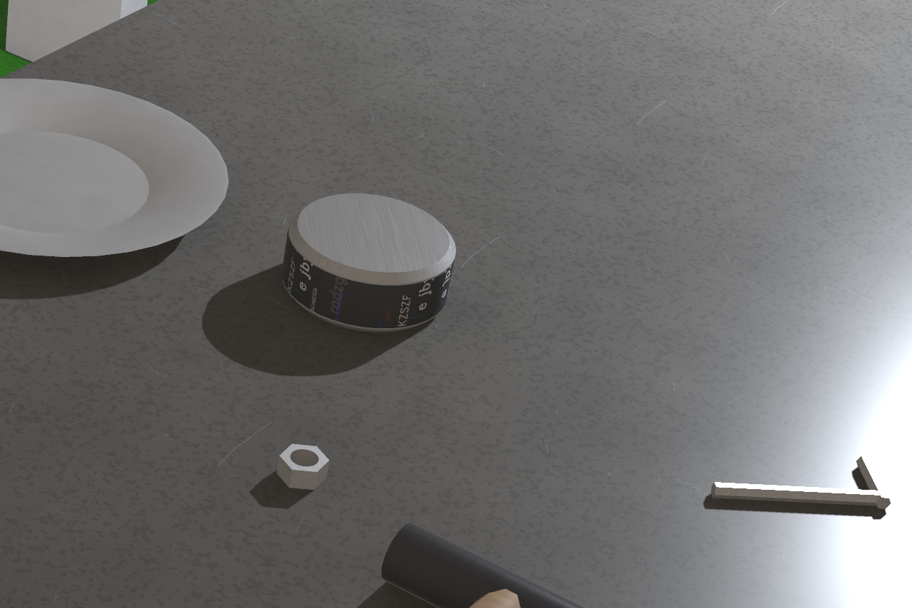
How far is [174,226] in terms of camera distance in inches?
43.38

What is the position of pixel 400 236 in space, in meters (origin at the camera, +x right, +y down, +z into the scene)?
(-0.028, -0.034, 1.089)

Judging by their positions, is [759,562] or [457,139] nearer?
[759,562]

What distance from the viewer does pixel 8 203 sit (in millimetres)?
1113

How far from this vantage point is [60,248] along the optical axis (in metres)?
1.067

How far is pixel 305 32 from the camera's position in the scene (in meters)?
1.356

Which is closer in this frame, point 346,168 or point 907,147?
point 346,168

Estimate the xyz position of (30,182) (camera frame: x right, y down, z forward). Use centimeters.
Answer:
(-22.2, -6.4, 113.5)

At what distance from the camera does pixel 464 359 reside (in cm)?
106.7

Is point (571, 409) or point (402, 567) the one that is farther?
point (571, 409)

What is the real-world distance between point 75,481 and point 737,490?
0.301 metres

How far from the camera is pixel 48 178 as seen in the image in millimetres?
1142

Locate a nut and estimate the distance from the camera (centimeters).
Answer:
(303, 466), 95.3 centimeters

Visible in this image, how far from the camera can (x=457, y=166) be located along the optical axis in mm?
1238

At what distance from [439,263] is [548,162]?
0.206 metres

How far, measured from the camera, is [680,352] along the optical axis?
1.106 m

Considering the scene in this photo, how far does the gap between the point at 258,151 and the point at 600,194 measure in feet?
0.643

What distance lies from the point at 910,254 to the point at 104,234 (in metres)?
0.460
